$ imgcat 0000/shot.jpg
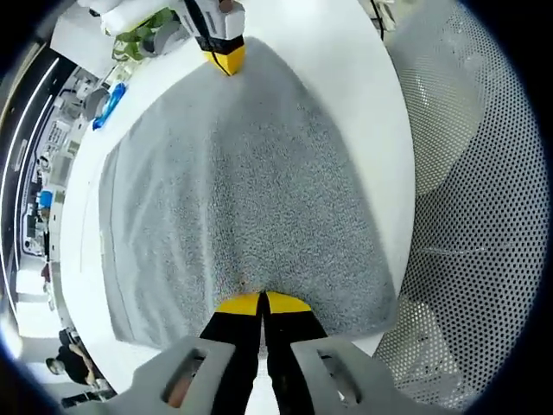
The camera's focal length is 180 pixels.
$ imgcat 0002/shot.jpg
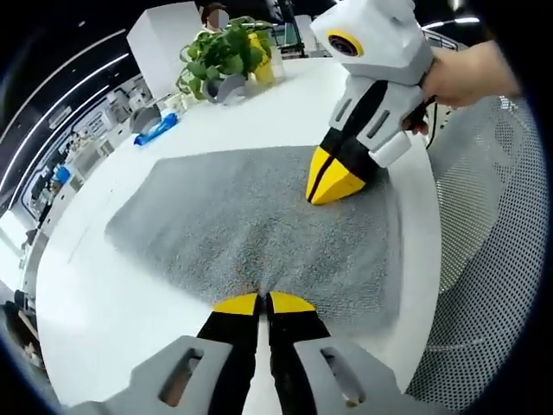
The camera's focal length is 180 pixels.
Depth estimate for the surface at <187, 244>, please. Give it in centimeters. Approx. 15.9 centimetres.
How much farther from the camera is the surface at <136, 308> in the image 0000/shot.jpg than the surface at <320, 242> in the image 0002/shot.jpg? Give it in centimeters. 2.7 centimetres.
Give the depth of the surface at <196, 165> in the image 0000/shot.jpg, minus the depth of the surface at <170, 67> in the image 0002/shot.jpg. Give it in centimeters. -180.0 centimetres.
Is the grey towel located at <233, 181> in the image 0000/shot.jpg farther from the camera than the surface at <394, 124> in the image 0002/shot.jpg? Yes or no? Yes.
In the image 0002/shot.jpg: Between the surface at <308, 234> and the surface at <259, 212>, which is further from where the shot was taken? The surface at <259, 212>.
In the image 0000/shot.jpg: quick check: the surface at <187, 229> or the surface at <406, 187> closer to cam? The surface at <406, 187>.
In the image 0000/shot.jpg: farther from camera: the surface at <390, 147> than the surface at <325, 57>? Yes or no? No.
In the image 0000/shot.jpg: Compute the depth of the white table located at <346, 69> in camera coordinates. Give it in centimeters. Approx. 13.5 centimetres.
